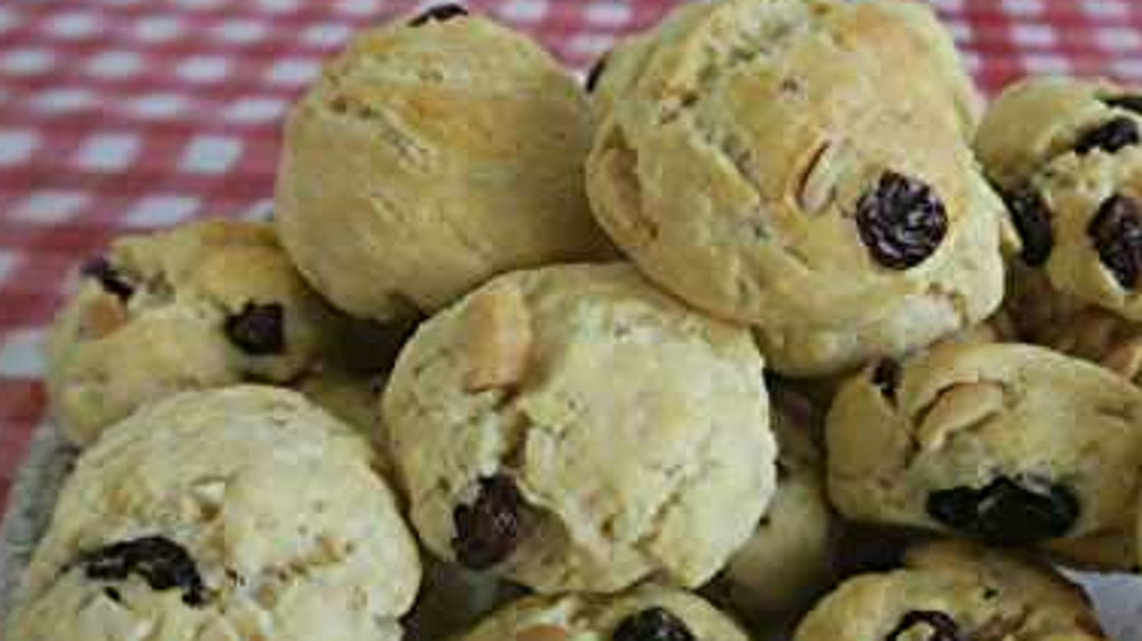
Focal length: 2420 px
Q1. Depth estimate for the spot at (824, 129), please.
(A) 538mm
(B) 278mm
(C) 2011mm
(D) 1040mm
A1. B

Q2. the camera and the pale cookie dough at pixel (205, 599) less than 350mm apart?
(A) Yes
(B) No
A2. A

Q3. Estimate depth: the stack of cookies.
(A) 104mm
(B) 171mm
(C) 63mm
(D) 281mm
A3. D

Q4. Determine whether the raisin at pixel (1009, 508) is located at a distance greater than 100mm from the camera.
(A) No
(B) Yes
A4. B

